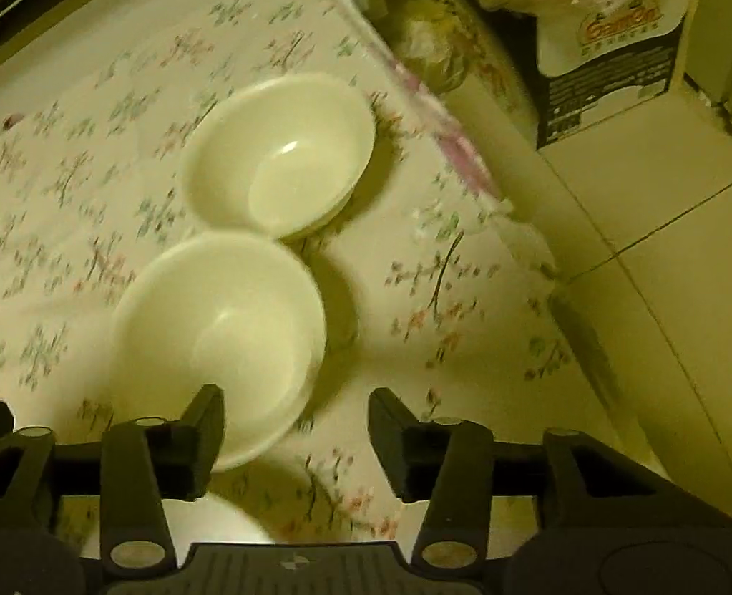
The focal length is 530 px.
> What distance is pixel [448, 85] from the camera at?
71 cm.
